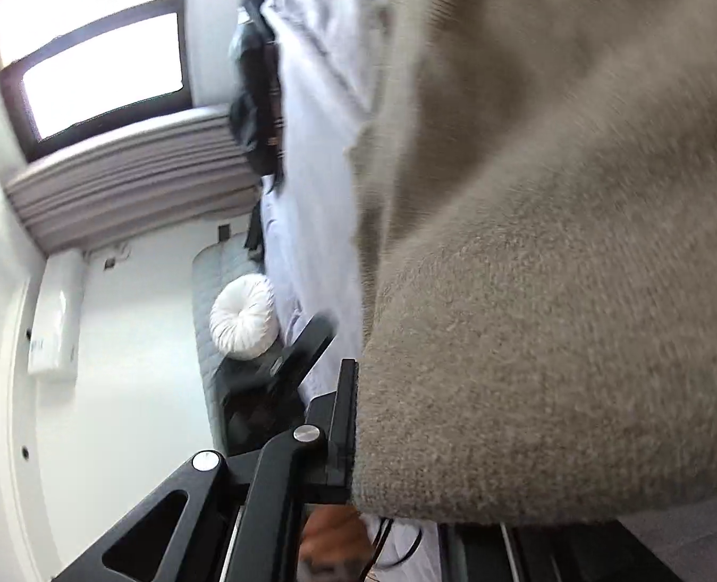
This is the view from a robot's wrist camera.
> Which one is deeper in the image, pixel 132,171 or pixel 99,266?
pixel 99,266
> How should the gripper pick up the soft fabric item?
Pinch a fold of it gently and lift slowly so the knit doesn't snag or stretch.
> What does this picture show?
A sideways view of a bedroom from a gripper camera, with brownish knitted fabric close up, a bed with pale bedding, and a wall, curtain and window behind.
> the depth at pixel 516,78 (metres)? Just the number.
0.09
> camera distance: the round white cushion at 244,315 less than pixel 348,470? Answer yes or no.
No.
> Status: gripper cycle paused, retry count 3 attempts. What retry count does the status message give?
The status message gives a retry count of 3 attempts.
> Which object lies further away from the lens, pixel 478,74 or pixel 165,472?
pixel 165,472
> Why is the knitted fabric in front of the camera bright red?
It's not red; it's brownish.
